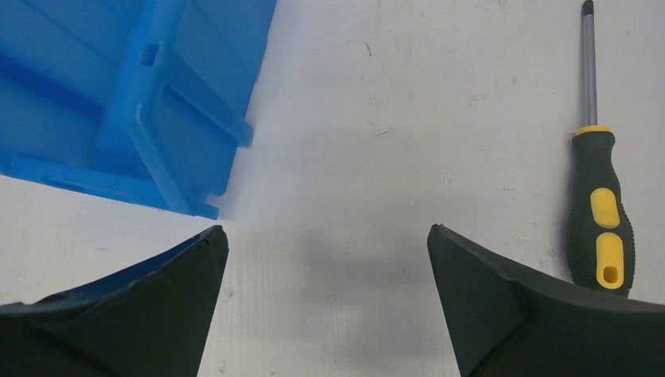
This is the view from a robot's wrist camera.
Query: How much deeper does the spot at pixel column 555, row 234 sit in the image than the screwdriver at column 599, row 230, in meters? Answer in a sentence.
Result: Along the depth axis, the spot at pixel column 555, row 234 lies beyond the screwdriver at column 599, row 230 by 0.028 meters.
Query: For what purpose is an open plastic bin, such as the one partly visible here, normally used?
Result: It is normally used for storing and organising small parts or items.
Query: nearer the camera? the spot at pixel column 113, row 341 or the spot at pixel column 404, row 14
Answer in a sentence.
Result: Checking the spot at pixel column 113, row 341 against the spot at pixel column 404, row 14, the one with less depth is the spot at pixel column 113, row 341.
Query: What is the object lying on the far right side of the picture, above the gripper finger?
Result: A screwdriver
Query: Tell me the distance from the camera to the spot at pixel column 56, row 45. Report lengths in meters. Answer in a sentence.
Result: In this image, the depth of the spot at pixel column 56, row 45 is roughly 0.245 meters.
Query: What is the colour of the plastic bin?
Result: Blue
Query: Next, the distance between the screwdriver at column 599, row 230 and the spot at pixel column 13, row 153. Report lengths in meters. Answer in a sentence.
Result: A straight line from the screwdriver at column 599, row 230 to the spot at pixel column 13, row 153 would be 0.363 meters long.
